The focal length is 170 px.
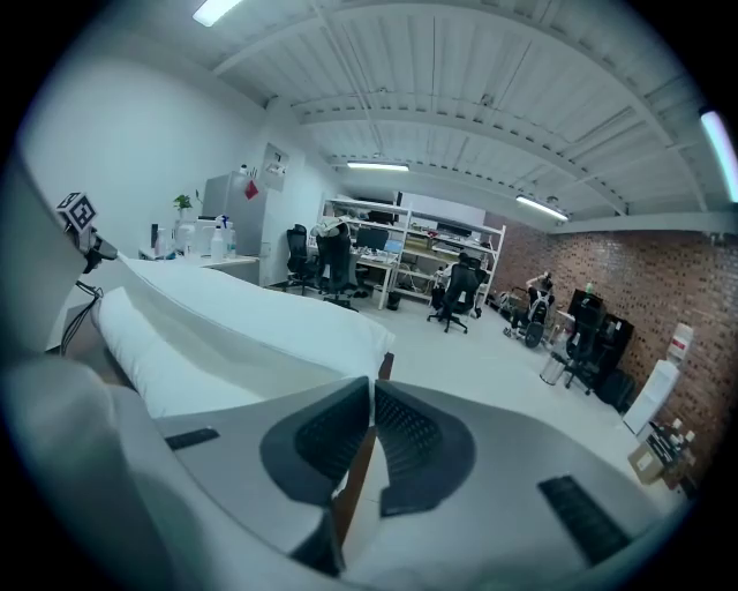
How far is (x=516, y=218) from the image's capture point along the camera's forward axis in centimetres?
298.2

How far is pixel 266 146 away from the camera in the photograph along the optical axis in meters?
1.55

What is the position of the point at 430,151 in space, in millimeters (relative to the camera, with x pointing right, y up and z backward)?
(997, 2436, -2371)

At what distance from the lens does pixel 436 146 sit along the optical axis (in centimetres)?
216.3

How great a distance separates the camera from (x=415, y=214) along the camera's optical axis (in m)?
3.20

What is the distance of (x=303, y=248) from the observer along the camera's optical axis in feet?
9.06

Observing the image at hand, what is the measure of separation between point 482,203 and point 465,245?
113.9 centimetres

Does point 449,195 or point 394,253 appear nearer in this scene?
point 394,253

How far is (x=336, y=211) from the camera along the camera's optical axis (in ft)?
11.97

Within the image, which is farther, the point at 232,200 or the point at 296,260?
the point at 296,260

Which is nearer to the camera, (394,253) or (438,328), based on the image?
(438,328)

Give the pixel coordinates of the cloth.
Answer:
(249, 311)

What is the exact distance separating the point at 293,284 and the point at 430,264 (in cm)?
273.7

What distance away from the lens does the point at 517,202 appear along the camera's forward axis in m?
2.82

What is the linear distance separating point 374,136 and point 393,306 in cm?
287.4

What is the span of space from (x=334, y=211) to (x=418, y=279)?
7.781ft

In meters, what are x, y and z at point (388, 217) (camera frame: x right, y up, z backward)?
(0.451, 2.195, -4.674)

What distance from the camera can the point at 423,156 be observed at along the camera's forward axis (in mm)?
2579
